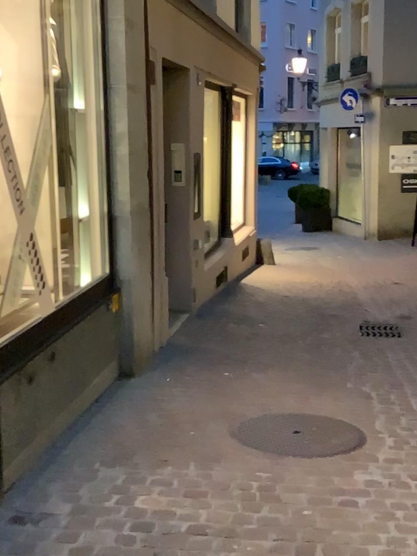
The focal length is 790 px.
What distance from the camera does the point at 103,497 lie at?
10.8 feet

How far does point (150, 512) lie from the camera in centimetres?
316

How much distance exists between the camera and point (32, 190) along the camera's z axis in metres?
3.74

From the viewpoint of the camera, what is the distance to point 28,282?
381 centimetres

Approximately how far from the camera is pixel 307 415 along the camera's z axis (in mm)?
4443

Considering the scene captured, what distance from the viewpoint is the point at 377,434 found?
4148mm

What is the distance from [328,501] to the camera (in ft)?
10.8

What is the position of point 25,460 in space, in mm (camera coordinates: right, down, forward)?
(-826, 819, 3620)

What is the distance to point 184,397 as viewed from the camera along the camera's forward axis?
15.8 feet

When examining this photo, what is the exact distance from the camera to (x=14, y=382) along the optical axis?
3.48 m
